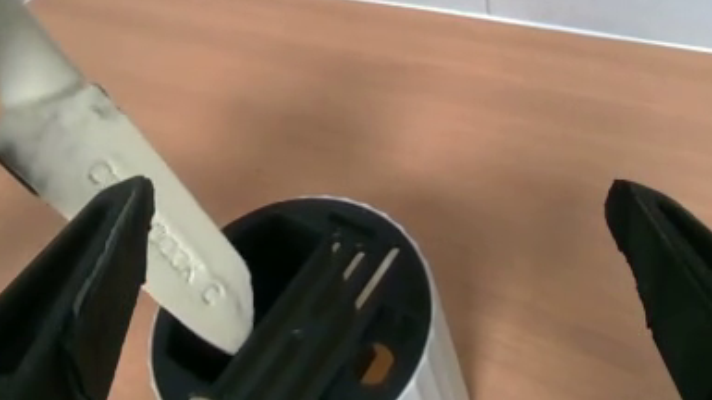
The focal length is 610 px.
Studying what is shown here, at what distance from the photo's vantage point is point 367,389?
0.283m

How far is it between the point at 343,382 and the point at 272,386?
0.110 ft

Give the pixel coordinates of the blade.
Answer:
(102, 173)

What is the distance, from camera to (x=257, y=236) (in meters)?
0.347

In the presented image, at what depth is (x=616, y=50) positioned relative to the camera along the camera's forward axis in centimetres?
66.9

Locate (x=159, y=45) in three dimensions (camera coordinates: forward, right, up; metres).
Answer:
(0.913, -0.299, 0.234)

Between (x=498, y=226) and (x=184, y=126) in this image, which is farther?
(x=184, y=126)

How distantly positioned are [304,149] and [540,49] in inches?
11.73

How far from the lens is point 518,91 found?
0.685m

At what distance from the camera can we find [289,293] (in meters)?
0.314

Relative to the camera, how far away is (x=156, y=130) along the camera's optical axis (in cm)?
79.3

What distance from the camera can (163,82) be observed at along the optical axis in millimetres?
864

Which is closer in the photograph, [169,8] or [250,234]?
[250,234]

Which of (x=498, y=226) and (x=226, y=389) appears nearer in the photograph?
(x=226, y=389)

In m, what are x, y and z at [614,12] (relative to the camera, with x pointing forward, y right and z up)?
(0.665, 0.280, 0.204)

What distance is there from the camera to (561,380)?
47.2cm

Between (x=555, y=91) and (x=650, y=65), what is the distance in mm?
98

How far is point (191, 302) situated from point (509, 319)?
0.320 meters
